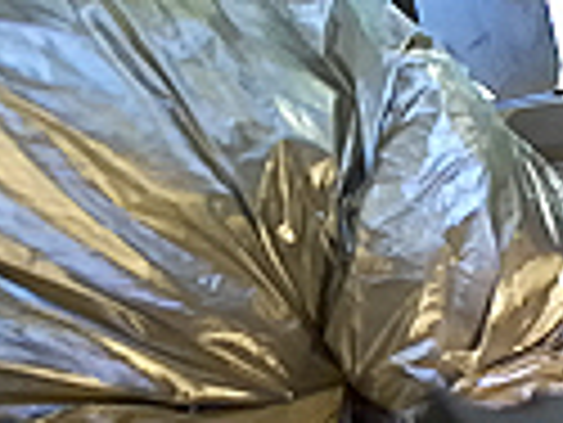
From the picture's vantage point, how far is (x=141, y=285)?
13.4 centimetres

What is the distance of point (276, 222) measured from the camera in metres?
0.13

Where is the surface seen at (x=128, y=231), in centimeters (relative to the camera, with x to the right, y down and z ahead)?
(-4.8, 0.6, 13.4)

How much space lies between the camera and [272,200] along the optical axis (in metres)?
0.13

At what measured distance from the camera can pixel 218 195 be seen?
130 mm

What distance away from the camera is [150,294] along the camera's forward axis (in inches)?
5.29

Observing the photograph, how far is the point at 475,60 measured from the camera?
53.9 cm

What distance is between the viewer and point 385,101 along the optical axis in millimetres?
128

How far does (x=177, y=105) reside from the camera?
13.3 cm

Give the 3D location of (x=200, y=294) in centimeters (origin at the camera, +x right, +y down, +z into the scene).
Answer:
(-2.6, 2.7, 13.3)

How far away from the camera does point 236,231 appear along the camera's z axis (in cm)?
13.0
